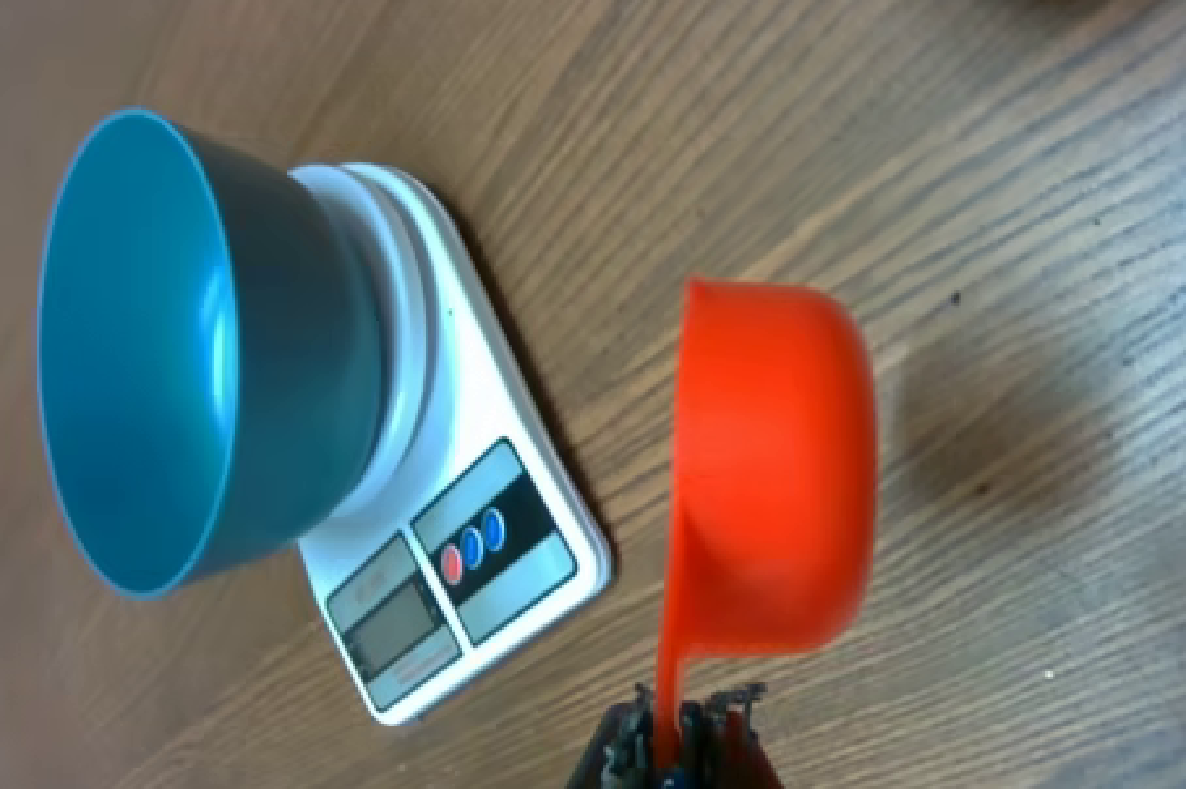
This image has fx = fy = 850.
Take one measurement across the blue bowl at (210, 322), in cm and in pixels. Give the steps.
Actual span ≈ 13.4 cm
Edges: (195, 135), (222, 565)
Apparent span = sqrt((222 - 195)^2 + (565 - 135)^2) = 431 px
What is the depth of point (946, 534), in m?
0.229
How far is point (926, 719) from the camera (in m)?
0.233
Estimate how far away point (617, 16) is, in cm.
29.2
